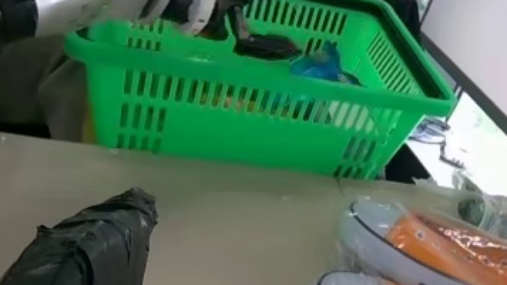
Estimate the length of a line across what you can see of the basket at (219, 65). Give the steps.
Real size ≈ 38.0 cm
Edges: (65, 45), (454, 96)
Size in the image = √((454 - 65)² + (96 - 45)²) = 392 px
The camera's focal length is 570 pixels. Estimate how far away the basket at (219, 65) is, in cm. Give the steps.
Distance from the camera = focal length × real size / size in the image = 570 × 38.0 / 392 = 55.3 cm
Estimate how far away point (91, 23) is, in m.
0.40
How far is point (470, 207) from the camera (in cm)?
56.0
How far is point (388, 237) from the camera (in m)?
0.48
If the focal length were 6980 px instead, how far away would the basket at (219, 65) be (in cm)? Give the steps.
Distance from the camera = focal length × real size / size in the image = 6980 × 38.0 / 392 = 676.6 cm
